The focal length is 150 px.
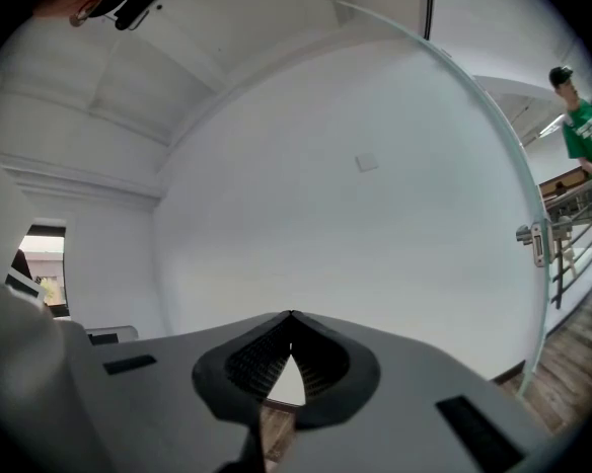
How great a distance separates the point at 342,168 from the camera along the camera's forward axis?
27.89 inches

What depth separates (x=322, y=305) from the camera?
2.324ft

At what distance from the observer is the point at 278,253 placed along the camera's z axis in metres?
0.809

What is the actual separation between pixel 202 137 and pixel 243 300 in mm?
1495

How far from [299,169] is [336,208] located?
29.4cm

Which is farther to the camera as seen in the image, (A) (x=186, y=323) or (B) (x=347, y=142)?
(A) (x=186, y=323)

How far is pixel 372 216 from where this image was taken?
652 mm

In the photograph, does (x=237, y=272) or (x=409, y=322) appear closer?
(x=409, y=322)

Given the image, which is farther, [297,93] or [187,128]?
[187,128]

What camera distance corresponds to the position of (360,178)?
2.219 ft

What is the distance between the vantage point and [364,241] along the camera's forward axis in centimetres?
65.9

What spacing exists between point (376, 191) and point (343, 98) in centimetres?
62.1

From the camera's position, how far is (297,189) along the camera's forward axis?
78.7 centimetres

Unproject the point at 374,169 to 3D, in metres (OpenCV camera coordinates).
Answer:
(0.374, -0.317, 0.652)

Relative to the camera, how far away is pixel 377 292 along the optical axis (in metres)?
0.624

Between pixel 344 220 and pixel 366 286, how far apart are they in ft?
1.044

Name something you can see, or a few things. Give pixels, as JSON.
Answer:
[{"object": "green shirt", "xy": [585, 128]}, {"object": "handle", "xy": [537, 239]}]

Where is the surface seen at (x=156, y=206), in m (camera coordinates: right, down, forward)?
(-1.708, -0.376, 1.462)
